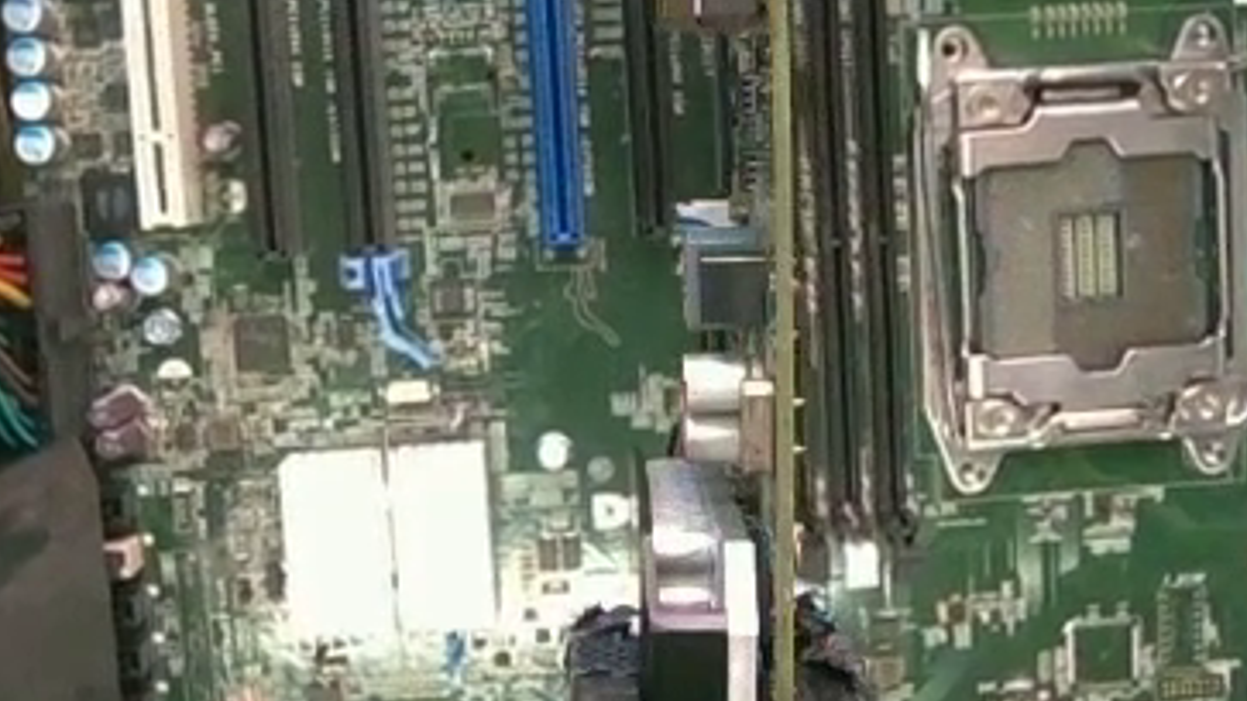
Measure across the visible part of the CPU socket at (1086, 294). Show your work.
Actual size ≈ 8.3 cm
Edge pixels: (1077, 68), (1093, 442)
Apparent size = √((1093 - 1077)² + (442 - 68)²) = 374 px
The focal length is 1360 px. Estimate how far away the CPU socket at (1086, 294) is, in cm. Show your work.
Depth = focal length · actual size / apparent size = 1360 · 8.3 / 374 = 30.2 cm
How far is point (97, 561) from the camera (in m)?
0.267
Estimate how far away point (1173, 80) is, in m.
0.294
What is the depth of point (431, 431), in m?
0.295
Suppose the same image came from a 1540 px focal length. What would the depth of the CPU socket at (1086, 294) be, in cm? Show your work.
Depth = focal length · actual size / apparent size = 1540 · 8.3 / 374 = 34.2 cm
